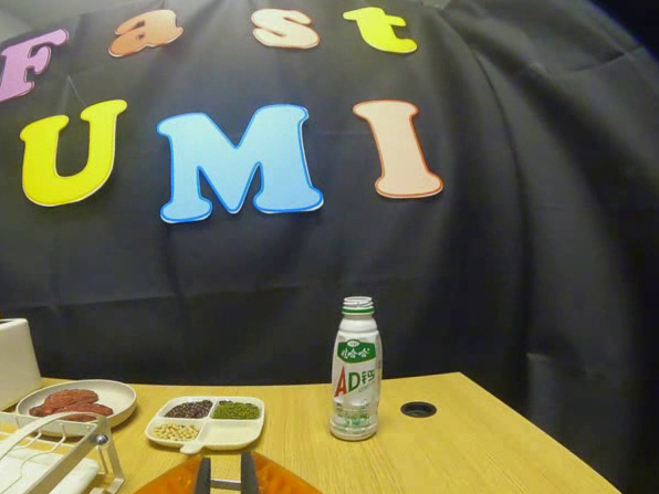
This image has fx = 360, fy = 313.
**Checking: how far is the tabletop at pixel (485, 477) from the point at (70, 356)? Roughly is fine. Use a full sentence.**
The vector from the tabletop at pixel (485, 477) to the point at (70, 356) has a length of 0.81 meters.

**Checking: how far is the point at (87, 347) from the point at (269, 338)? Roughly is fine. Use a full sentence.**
The vector from the point at (87, 347) to the point at (269, 338) has a length of 0.40 meters.

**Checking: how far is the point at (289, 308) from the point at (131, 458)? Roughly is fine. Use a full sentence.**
The vector from the point at (289, 308) to the point at (131, 458) has a length of 0.46 meters.

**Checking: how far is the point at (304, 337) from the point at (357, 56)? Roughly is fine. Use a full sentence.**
The vector from the point at (304, 337) to the point at (357, 56) has a length of 0.81 meters.

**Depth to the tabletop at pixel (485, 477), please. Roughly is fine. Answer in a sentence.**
The distance from the camera to the tabletop at pixel (485, 477) comes out to 0.28 meters.

